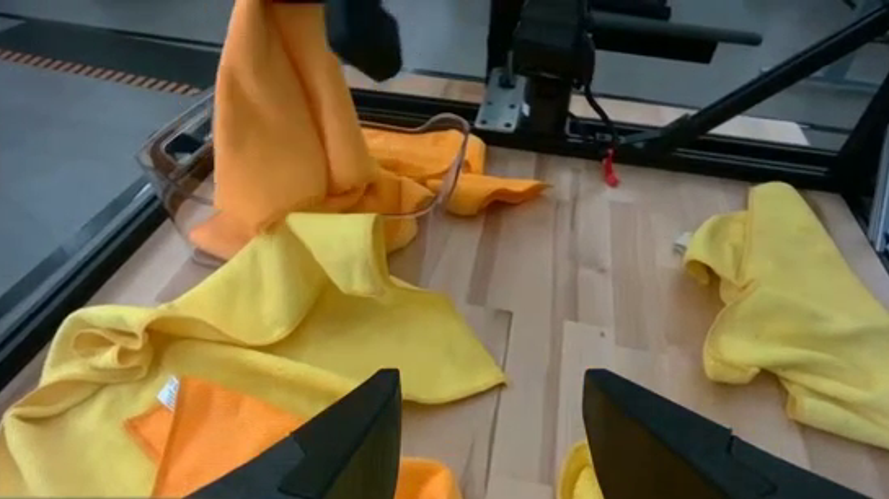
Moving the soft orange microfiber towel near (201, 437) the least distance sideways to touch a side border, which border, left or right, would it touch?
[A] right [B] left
B

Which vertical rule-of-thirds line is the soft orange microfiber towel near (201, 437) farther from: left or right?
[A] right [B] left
A

